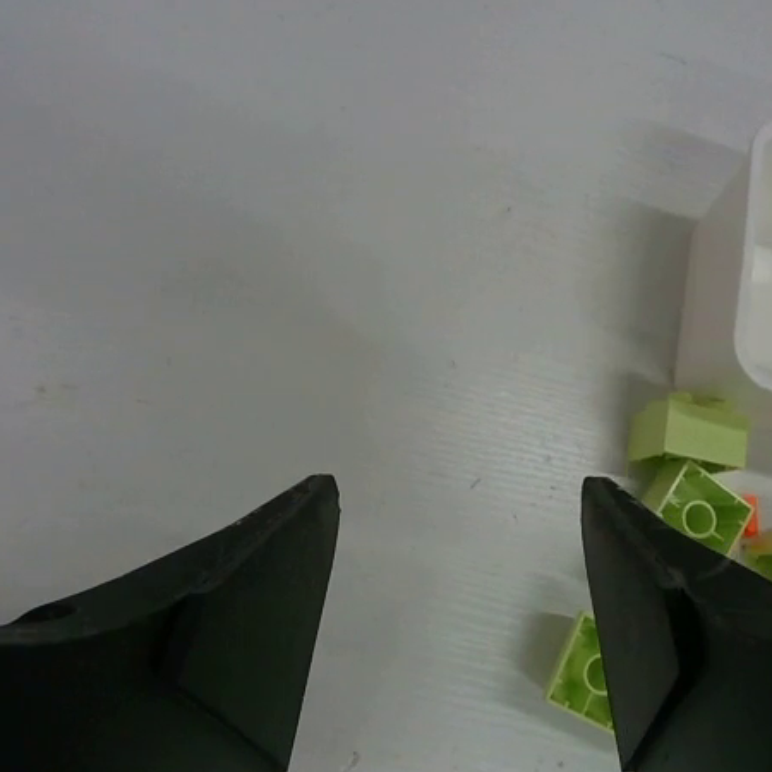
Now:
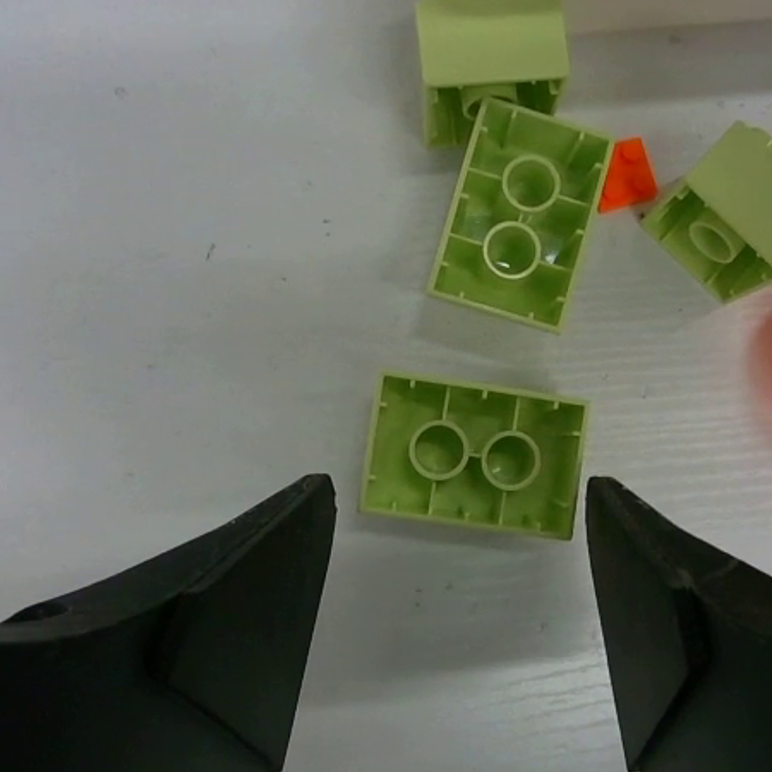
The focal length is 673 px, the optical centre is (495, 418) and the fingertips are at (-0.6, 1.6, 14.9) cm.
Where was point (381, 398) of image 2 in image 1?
[579, 630]
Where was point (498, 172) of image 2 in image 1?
[682, 505]
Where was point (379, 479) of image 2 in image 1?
[563, 684]
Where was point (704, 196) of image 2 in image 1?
out of view
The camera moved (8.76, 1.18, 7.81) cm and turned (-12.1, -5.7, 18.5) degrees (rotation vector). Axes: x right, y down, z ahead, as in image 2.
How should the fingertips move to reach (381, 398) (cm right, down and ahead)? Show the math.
In image 1: (579, 630)
Lens distortion: small
Corrected for the turn = (579, 630) rotated by (12.1, 5.7, -18.5) degrees = (683, 439)
Shift in x = 683 - 381 = 302 px
Pixels from centre = 683 - 495 = 188 px
Depth = (focal length · move right - pixels from centre · move ahead) / shift = (673 · 8.76 - 188 · 7.81) / 302 = (5895.48 - 1468.28) / 302 = 4427.2 / 302 = 14.7 cm
Right of the camera = (x - centre x) · depth / focal length = (381 - 495) · 14.7 / 673 = -2.5 cm
Down from the camera = (y - centre y) · depth / focal length = (398 - 418) · 14.7 / 673 = -0.4 cm
From the fingertips = (right, down, depth) - fingertips = (-2.5, -0.4, 14.7) - (-0.6, 1.6, 14.9) = (-1.9, -2.0, -0.2) cm
Between the fingers? maybe
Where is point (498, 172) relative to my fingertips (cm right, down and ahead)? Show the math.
In image 1: (682, 505)
Lens distortion: small
Corrected for the turn = (682, 505) rotated by (12.1, 5.7, -18.5) degrees = (752, 288)
Shift in x = 752 - 498 = 254 px
Pixels from centre = 752 - 495 = 257 px
Depth = (focal length · move right - pixels from centre · move ahead) / shift = (673 · 8.76 - 257 · 7.81) / 254 = (5895.48 - 2007.17) / 254 = 3888.31 / 254 = 15.3 cm
Right of the camera = (x - centre x) · depth / focal length = (498 - 495) · 15.3 / 673 = 0.1 cm
Down from the camera = (y - centre y) · depth / focal length = (172 - 418) · 15.3 / 673 = -5.6 cm
From the fingertips = (right, down, depth) - fingertips = (0.1, -5.6, 15.3) - (-0.6, 1.6, 14.9) = (0.7, -7.2, 0.4) cm
Between the fingers? no
